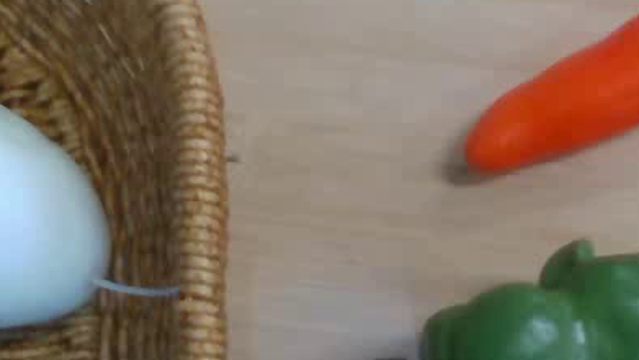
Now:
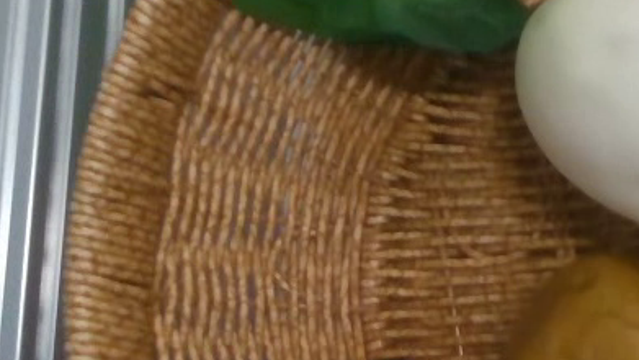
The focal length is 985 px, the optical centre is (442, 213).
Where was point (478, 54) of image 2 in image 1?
out of view
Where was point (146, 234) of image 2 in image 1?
out of view
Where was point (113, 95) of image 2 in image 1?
out of view
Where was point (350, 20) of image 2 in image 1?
out of view
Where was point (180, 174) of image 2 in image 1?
out of view
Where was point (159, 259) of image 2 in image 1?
out of view
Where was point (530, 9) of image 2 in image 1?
out of view
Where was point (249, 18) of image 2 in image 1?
out of view
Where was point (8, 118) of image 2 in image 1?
out of view
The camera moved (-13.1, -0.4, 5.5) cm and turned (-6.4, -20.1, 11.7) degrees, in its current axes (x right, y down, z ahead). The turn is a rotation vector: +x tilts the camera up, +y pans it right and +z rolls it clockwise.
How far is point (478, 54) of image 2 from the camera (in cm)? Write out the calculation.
In image 1: out of view, so can't triangulate
Estimated depth ~ 28.0 cm
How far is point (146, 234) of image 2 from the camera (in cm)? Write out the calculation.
In image 1: out of view, so can't triangulate
Estimated depth ~ 25.2 cm
